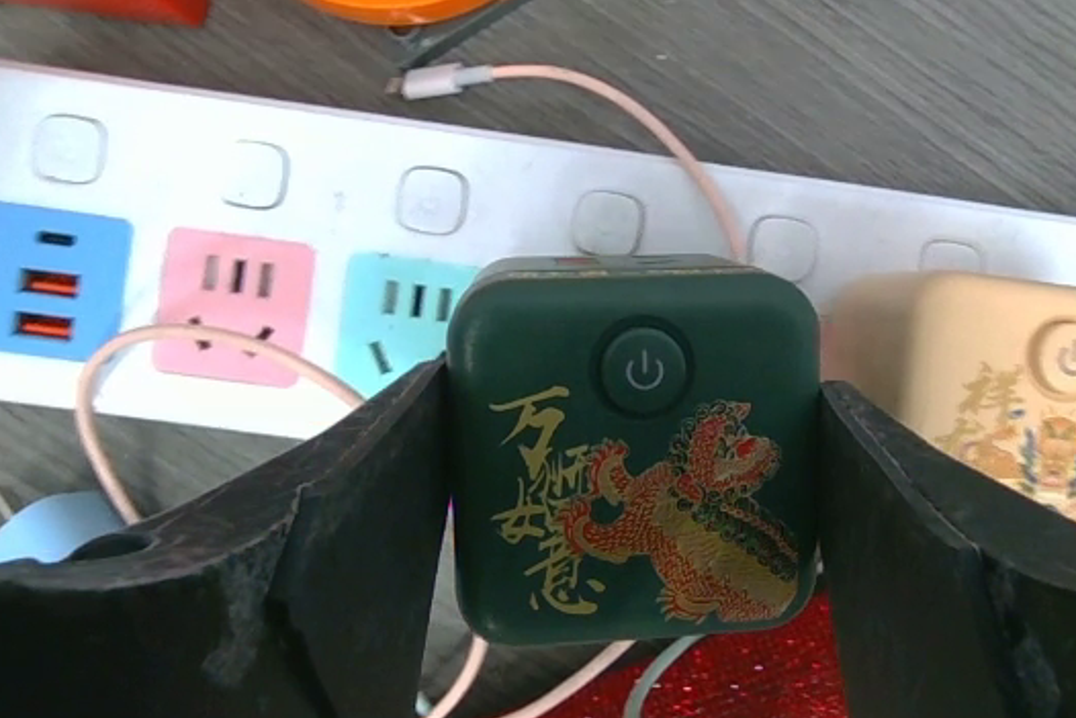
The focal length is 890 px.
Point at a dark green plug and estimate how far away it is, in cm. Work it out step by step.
Position in the image: (633, 361)
Edge pixels: (450, 452), (815, 445)
Span in the image = √((815 - 450)² + (452 - 445)²) = 365 px
Physical span ≈ 5.4 cm
Depth = focal length · physical span / span in the image = 890 · 5.4 / 365 = 13.2 cm
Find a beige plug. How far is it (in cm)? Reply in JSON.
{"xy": [1036, 373], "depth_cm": 15.5}
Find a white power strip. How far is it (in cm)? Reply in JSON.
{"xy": [307, 183], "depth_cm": 20.5}
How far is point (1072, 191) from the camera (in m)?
0.25
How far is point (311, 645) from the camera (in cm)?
8.5
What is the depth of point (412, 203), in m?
0.21
